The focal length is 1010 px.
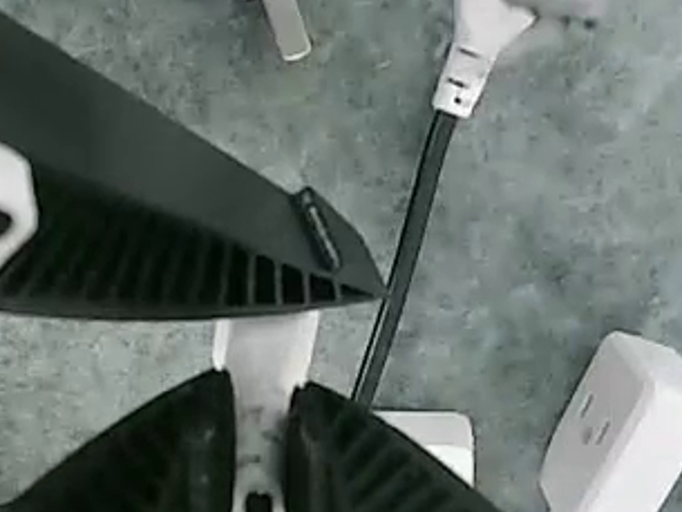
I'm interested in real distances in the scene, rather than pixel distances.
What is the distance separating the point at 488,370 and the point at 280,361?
0.13 meters

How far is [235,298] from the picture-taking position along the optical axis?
121mm

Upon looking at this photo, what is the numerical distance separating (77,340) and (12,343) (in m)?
0.01

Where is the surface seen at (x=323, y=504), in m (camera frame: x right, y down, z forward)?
(-0.002, 0.028, 0.113)

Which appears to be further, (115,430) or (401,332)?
(401,332)

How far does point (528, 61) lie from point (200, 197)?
0.450 ft

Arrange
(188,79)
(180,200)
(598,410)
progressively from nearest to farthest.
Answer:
(180,200)
(188,79)
(598,410)

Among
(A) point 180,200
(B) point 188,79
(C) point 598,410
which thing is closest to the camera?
(A) point 180,200

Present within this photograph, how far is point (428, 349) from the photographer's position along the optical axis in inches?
10.02

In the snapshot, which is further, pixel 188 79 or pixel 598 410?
pixel 598 410

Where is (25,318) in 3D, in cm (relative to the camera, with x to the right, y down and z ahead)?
(-7.5, 1.5, 23.9)

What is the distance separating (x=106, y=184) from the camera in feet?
0.32

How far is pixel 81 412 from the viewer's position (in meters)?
0.25

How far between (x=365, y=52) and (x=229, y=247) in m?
0.12

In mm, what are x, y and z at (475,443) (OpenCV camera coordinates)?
(35, 49, 265)

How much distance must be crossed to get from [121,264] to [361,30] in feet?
0.42

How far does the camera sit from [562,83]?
234 mm

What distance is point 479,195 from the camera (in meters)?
0.24

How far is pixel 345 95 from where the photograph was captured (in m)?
0.23

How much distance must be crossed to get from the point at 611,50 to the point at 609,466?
9.8 cm

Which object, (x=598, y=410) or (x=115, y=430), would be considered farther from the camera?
(x=598, y=410)

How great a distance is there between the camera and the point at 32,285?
0.348ft

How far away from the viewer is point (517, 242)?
24.7cm
